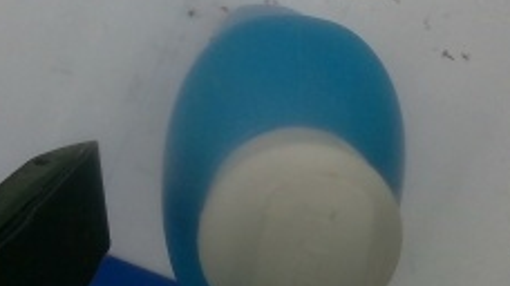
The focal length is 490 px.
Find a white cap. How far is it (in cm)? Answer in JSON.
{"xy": [300, 217], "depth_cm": 7.3}
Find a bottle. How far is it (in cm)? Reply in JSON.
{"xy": [285, 155], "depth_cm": 7.5}
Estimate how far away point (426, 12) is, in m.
0.25
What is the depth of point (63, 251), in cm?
8.1
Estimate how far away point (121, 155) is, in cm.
26.3
